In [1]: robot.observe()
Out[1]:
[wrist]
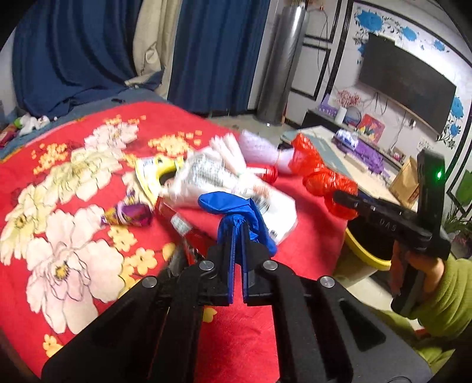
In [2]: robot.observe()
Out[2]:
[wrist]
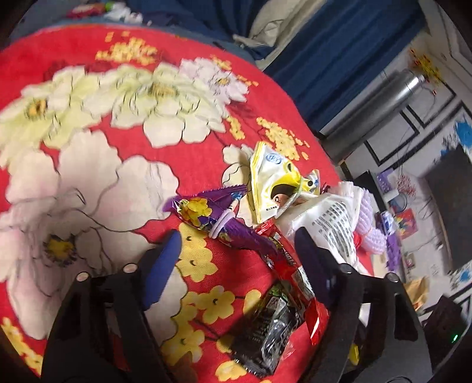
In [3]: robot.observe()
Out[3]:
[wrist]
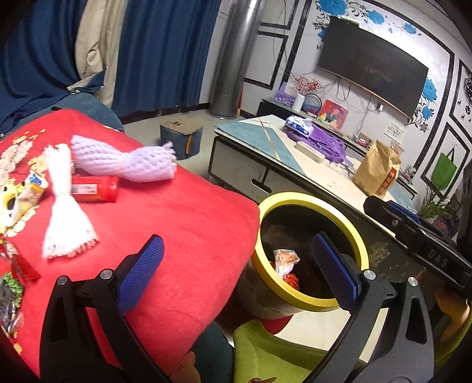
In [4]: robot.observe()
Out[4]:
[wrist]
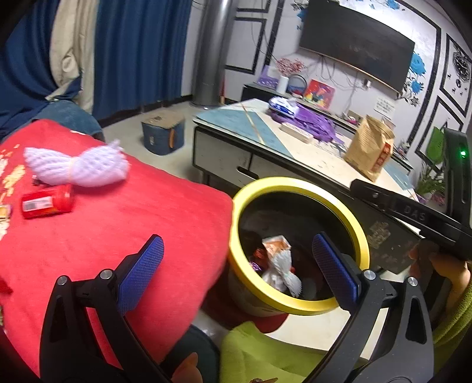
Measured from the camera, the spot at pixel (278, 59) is 1.699 m away.
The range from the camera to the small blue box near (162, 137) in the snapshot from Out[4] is 1.142 m.
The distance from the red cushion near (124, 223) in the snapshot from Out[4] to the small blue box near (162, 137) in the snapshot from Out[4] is 1.135 m.
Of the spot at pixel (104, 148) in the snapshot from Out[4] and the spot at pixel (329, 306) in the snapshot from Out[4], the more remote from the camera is the spot at pixel (329, 306) in the snapshot from Out[4].
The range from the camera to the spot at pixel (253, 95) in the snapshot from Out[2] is 0.325 m.
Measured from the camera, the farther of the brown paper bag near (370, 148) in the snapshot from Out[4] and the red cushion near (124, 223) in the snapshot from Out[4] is the brown paper bag.
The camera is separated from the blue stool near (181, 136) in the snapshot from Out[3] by 1.184 m.
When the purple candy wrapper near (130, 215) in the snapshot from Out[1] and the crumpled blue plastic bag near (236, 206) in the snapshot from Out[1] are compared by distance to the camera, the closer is the crumpled blue plastic bag.
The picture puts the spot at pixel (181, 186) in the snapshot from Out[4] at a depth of 0.217 m.
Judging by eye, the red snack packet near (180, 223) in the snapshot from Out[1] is 0.179 m from the camera.
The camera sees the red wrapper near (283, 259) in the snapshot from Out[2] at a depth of 0.138 m.
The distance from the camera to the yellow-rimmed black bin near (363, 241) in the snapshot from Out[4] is 0.273 m.
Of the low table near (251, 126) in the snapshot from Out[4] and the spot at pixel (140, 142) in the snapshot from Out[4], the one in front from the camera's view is the low table near (251, 126) in the snapshot from Out[4].
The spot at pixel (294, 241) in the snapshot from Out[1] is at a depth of 0.221 m.
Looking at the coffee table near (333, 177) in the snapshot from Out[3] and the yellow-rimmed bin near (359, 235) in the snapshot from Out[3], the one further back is the coffee table.
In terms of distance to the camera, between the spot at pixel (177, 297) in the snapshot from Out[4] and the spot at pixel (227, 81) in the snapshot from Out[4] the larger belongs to the spot at pixel (227, 81) in the snapshot from Out[4].
